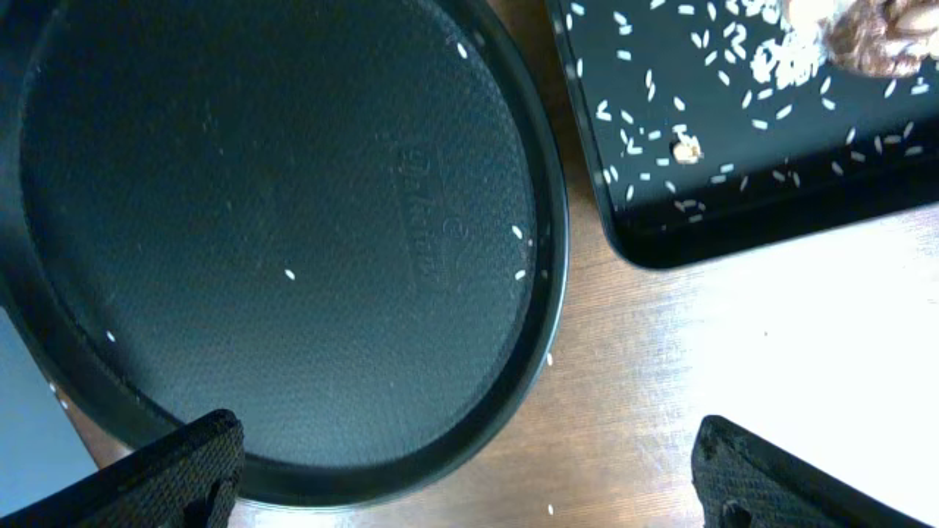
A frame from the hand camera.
The side offset from the fingertips to the black rectangular tray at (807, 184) works out to 16.6 cm to the right.
The along-axis distance from the fingertips to the black rectangular tray works out to 15.5 cm.
